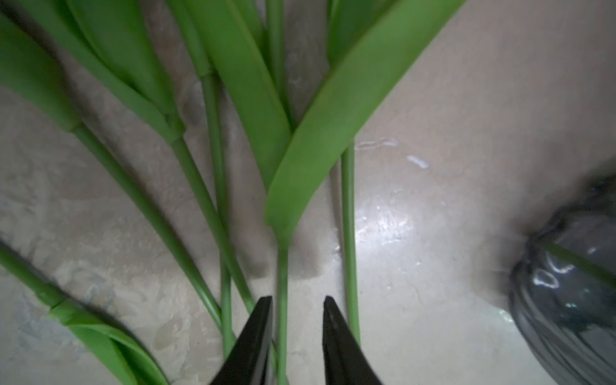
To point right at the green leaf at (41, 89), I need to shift 8.4 cm left and 8.3 cm up.
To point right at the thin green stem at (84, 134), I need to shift 7.7 cm left and 6.8 cm up.
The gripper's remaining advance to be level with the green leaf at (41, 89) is 1.7 cm.
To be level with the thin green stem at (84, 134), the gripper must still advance 1.9 cm.
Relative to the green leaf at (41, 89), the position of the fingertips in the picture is lower.
